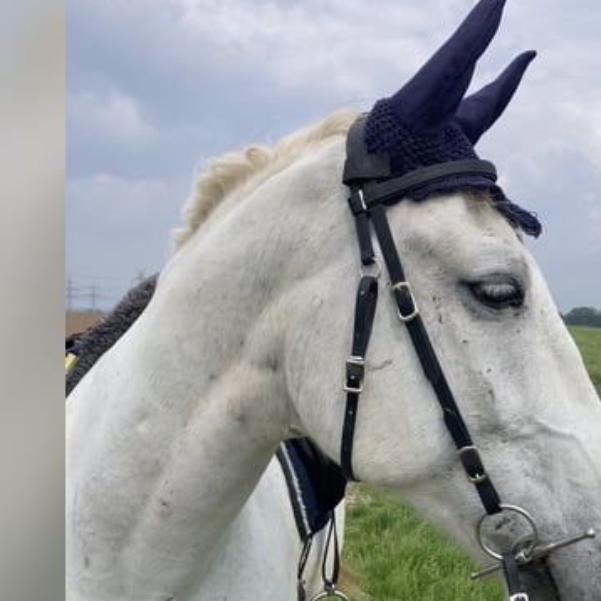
Give the true size of the leather strap at (x=433, y=363) along its longest axis. Report lengths in cm. No need to be exact. Format: JSON

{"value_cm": 31}

In this picture, how far from the camera is the leather strap at (x=433, y=363) (cm)? No need to be exact. Format: JSON

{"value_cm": 84}

